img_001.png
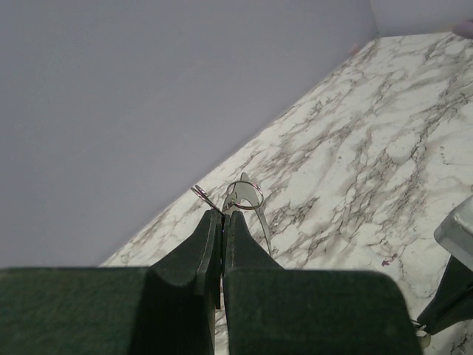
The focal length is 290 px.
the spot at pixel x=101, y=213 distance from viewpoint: 27.7 inches
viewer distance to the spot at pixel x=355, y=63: 32.3 inches
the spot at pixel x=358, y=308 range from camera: 1.2 inches
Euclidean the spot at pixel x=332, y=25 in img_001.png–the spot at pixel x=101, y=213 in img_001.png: 31.5 inches
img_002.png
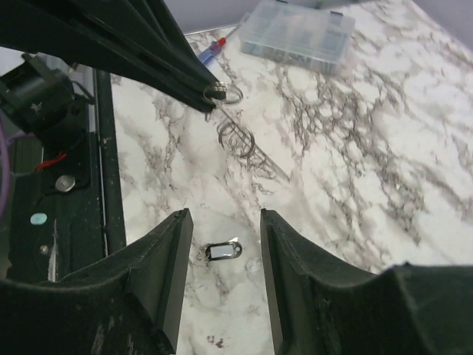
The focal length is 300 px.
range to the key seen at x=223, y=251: 15.7 inches
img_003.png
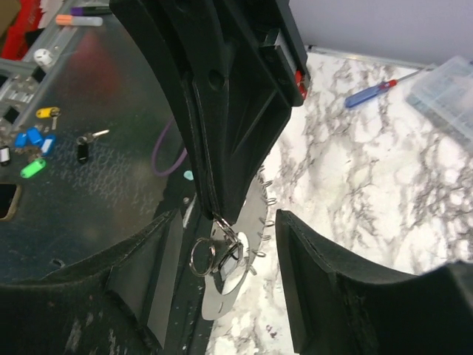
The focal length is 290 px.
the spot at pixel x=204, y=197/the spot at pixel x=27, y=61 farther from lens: the spot at pixel x=27, y=61
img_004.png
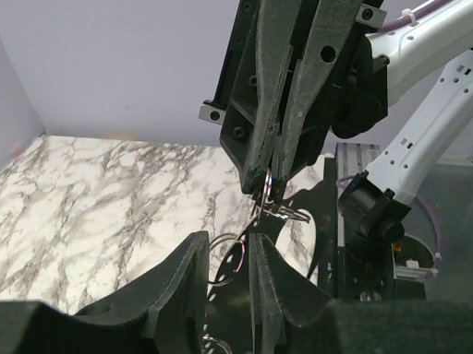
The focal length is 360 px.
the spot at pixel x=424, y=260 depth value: 22.2 inches
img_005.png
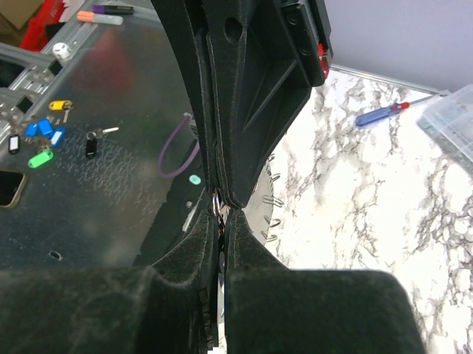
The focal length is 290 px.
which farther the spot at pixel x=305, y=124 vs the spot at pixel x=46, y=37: the spot at pixel x=46, y=37
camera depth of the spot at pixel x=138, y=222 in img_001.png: 29.7 inches
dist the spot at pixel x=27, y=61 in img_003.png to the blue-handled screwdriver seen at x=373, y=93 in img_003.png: 31.9 inches
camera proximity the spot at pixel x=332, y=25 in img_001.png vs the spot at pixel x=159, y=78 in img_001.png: the spot at pixel x=159, y=78 in img_001.png
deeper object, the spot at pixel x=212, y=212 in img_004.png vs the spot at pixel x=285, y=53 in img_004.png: the spot at pixel x=212, y=212 in img_004.png
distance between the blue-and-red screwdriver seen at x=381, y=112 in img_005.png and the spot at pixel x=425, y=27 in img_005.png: 7.3 inches
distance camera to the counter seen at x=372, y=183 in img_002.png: 17.7 inches
